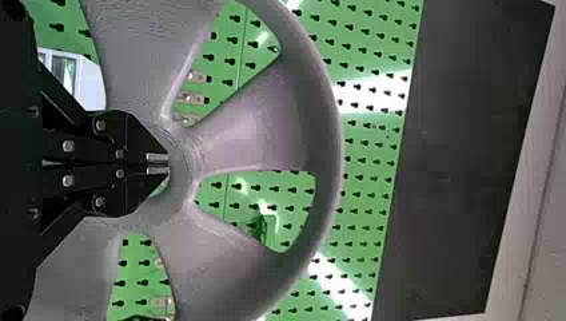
Operator: camera to the surface at [274, 146] distance pls
[cm] Just the number.
Robot: 22.8
Operator: Which is the more faraway one, the hub at [183, 157] or the surface at [514, 82]?
Robot: surface at [514, 82]
Operator: distance from camera to the surface at [171, 305] in cm? Just the number.
Robot: 70.7
Operator: Depth reading at the surface at [479, 36] in cm? Just the number.
Robot: 95.5
Operator: I'm trying to figure out if the surface at [489, 125] or the surface at [559, 141] is closer to the camera. Which?
Robot: surface at [489, 125]
Operator: camera to the surface at [418, 182] distance pls
[cm] Just the number.
Robot: 97.1
